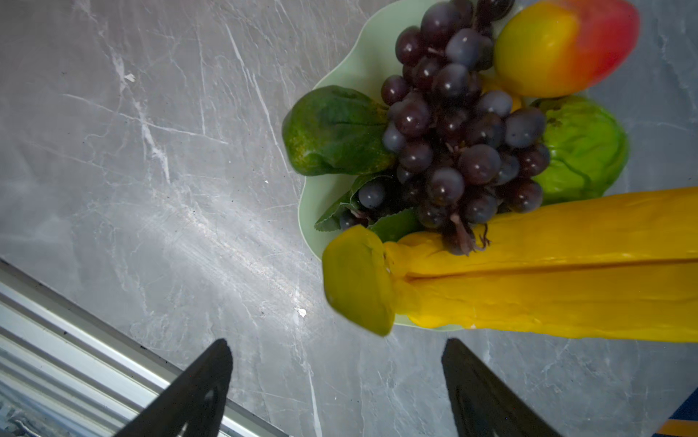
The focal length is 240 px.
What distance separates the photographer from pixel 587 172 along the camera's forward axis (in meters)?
0.143

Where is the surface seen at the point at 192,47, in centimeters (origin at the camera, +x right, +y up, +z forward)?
(-12.5, 13.0, 20.7)

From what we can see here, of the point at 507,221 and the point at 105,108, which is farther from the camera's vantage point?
the point at 105,108

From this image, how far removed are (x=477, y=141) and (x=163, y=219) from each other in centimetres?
25.9

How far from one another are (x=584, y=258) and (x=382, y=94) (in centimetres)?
14.6

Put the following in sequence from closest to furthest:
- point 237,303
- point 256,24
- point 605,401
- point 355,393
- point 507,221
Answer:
point 507,221 < point 256,24 < point 237,303 < point 355,393 < point 605,401

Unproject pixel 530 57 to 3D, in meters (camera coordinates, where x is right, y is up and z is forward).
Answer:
(0.095, 0.072, 0.121)

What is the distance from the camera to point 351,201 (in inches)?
6.53

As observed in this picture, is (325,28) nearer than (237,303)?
Yes

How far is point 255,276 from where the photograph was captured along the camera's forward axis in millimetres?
243

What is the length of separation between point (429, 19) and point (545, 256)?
0.451 ft

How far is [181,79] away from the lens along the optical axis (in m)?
0.210

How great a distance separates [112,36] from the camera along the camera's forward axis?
20.2cm

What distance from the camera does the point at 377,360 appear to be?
0.268 meters

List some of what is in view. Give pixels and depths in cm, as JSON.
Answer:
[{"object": "pale green dish", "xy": [358, 56], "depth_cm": 15.6}]

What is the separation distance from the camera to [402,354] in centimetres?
27.0

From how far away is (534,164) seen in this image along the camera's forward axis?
0.125 metres

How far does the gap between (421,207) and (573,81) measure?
0.101 metres
